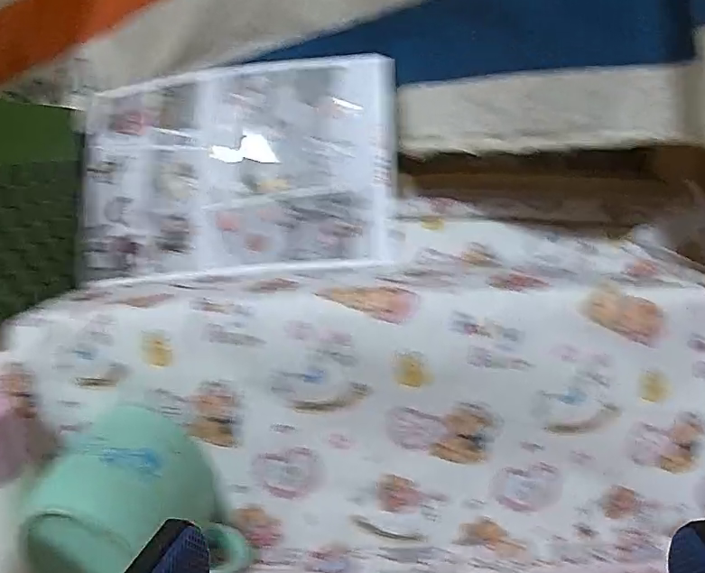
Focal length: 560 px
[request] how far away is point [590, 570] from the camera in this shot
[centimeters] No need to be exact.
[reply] 25cm
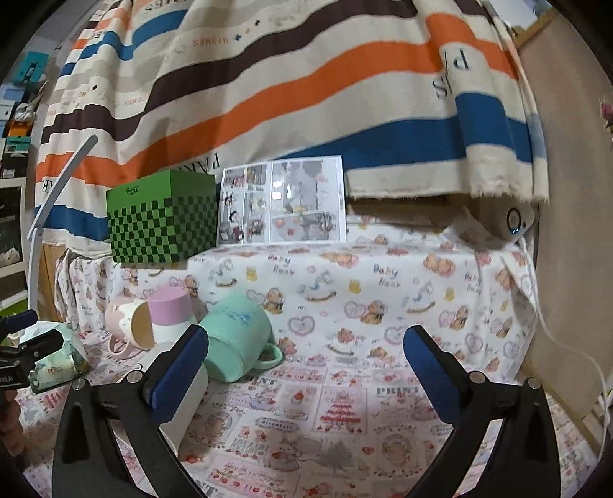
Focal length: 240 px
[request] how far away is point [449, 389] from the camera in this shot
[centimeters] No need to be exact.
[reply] 6cm
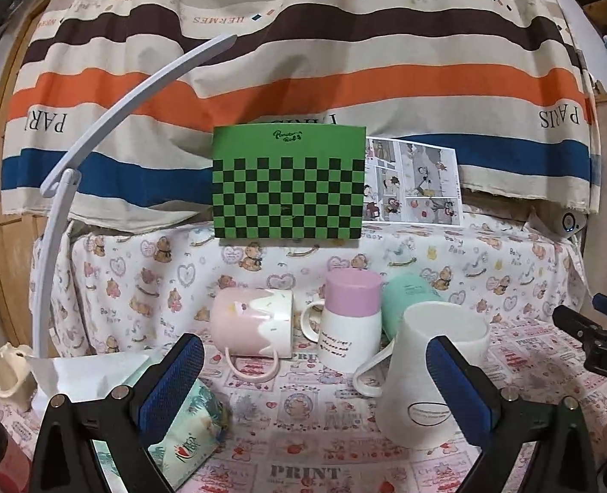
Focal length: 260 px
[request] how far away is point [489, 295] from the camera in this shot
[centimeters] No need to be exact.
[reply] 35cm
